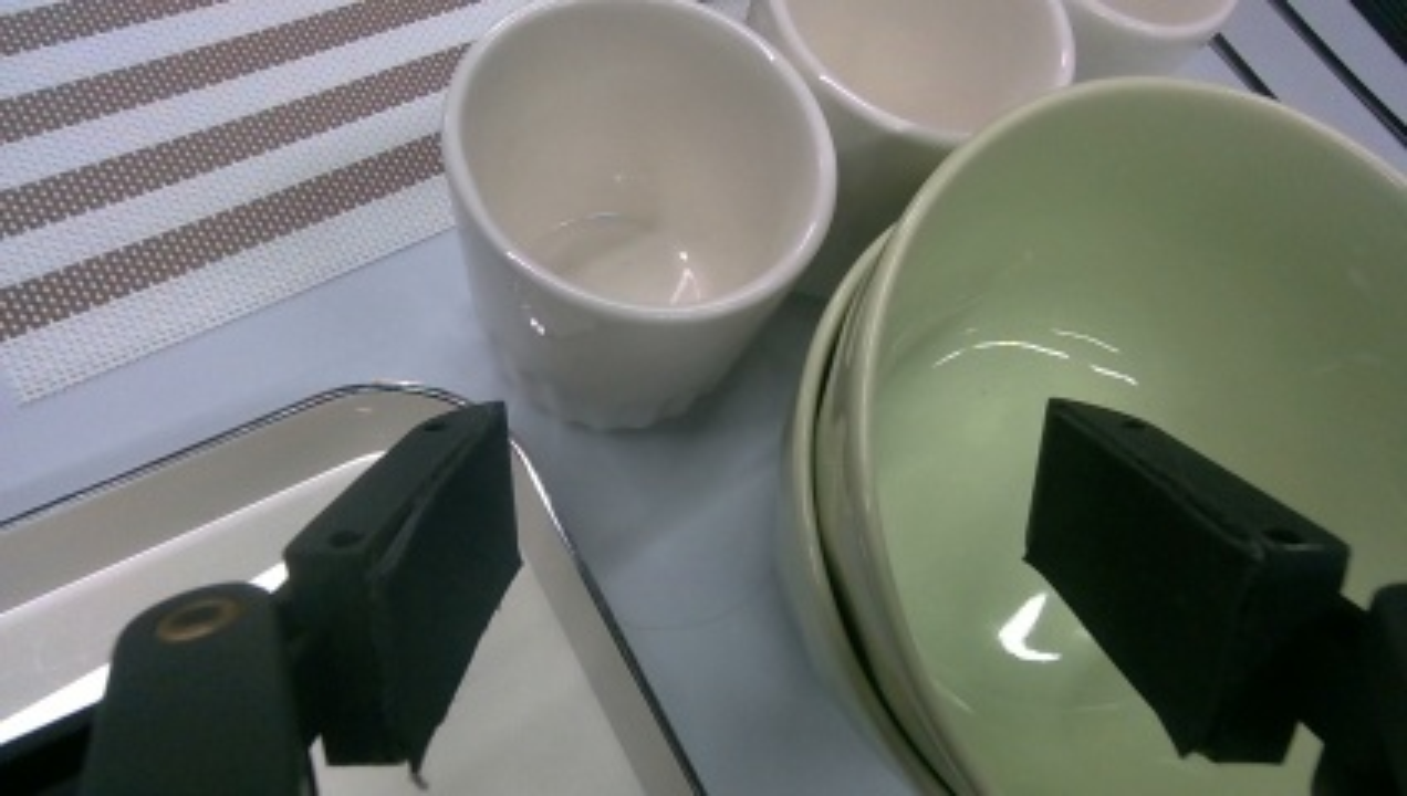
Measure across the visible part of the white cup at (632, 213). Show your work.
True size: about 5.8 cm
Edges: (456, 213), (827, 213)
Apparent size = 827 - 456 = 371 px
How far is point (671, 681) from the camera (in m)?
0.152
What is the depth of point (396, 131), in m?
0.180
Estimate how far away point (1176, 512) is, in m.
0.067
